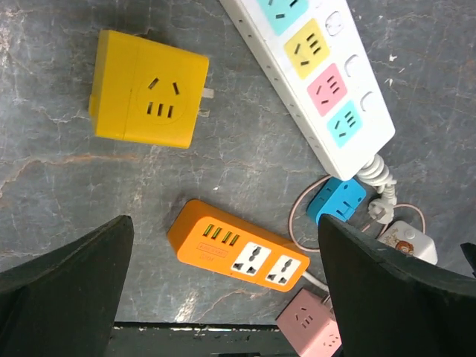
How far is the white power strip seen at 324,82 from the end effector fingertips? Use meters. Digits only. 0.177
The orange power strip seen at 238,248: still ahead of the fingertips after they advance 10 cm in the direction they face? No.
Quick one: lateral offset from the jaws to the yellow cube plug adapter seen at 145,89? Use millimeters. left: 44
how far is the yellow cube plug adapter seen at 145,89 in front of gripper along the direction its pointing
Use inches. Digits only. 3.0
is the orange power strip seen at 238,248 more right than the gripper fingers Yes.
